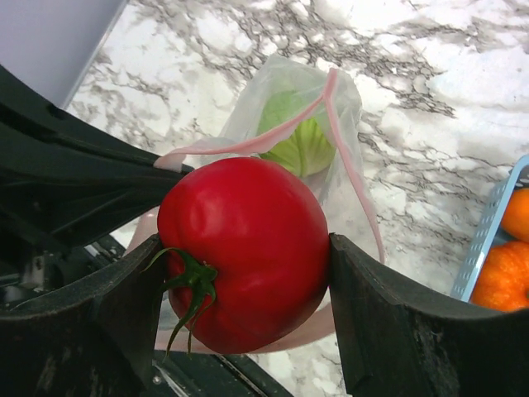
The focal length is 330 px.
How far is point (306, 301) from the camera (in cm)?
11.8
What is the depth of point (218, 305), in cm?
11.6
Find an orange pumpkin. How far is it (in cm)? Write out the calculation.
Location: (515, 222)
Endpoints: (514, 191), (514, 236)
Span in pixels = 236 - 191 = 45 px
True span ≈ 4.2 cm
Distance = focal length * true span / span in pixels = 330 * 4.2 / 45 = 30.8 cm
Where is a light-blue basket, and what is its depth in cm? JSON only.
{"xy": [489, 235], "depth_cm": 27.1}
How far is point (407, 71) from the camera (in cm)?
39.3
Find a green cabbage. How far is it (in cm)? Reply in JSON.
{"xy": [306, 153], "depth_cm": 34.1}
